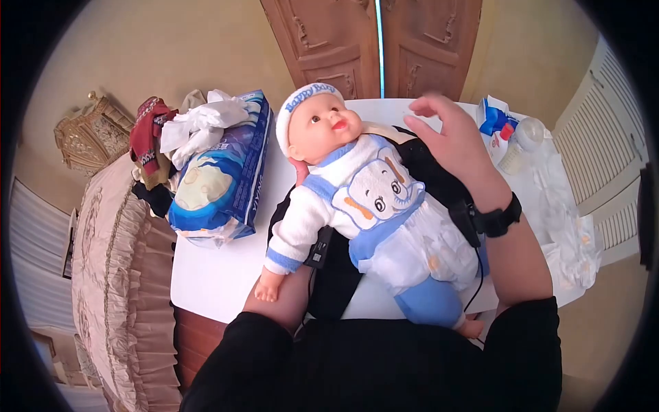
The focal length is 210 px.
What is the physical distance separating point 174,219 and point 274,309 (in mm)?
244

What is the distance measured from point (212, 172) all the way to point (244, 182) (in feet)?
0.229

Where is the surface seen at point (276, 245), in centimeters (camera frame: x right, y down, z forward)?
(-7.7, 4.2, 28.3)

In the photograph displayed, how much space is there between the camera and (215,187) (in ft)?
1.096

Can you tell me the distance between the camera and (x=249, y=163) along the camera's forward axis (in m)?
0.405

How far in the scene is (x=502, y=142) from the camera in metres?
0.319

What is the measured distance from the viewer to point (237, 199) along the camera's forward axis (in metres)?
0.372

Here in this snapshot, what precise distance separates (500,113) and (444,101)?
1.177 feet

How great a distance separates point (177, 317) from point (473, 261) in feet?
5.757

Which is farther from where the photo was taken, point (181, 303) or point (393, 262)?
point (181, 303)

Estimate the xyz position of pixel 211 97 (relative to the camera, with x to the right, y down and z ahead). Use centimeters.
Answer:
(-31.7, -31.1, 42.6)

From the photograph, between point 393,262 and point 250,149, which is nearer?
point 393,262

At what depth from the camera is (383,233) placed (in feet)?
0.965

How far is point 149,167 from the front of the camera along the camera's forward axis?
0.620 m

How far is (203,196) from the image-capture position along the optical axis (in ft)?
1.053

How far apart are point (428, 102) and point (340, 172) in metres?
0.156

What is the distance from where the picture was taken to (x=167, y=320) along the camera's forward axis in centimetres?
104.0

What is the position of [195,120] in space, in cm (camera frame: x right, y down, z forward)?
(-27.5, -19.1, 33.1)

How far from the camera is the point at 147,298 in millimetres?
922

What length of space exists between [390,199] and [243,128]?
354 millimetres
